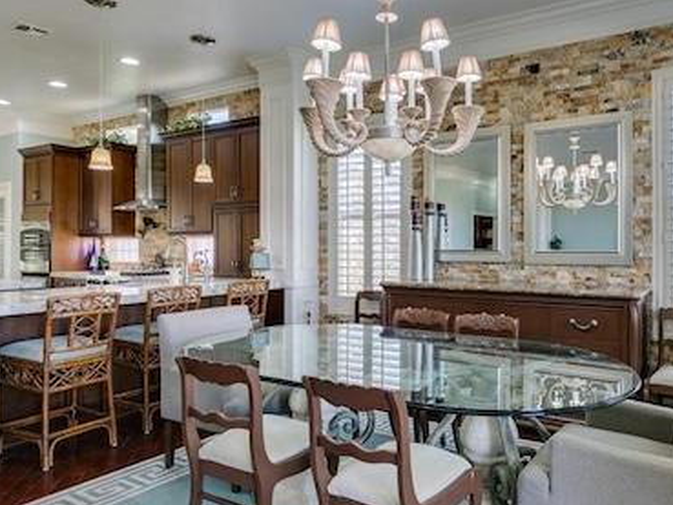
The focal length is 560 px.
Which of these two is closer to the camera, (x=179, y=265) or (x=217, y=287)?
(x=217, y=287)

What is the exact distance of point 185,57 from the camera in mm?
5832

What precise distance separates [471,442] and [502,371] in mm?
359

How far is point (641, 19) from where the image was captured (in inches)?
146

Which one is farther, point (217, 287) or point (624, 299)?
point (217, 287)

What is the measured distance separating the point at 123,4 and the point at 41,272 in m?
4.58

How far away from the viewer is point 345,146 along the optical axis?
2.95 meters

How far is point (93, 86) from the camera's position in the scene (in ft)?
23.4

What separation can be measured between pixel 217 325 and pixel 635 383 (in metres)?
2.36

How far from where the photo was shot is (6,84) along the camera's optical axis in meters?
7.21

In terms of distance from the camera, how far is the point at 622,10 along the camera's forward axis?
12.4 feet

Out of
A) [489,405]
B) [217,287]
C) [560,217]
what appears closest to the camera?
[489,405]

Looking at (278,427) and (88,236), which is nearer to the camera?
(278,427)

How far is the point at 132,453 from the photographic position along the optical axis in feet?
12.3

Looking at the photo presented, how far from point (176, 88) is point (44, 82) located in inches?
57.5

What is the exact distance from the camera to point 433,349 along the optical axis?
9.72 ft

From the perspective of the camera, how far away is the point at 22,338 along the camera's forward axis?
13.1 ft

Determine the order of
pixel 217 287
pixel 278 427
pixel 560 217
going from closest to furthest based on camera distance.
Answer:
1. pixel 278 427
2. pixel 560 217
3. pixel 217 287

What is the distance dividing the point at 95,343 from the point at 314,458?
88.4 inches

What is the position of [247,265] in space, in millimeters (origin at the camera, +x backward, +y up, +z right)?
(-6141, -131, -902)

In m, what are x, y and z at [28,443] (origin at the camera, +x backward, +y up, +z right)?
(-3.98, -1.23, -1.94)

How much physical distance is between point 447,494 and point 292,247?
3.82m

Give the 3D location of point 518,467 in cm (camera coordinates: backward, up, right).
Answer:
(-242, -96, 82)
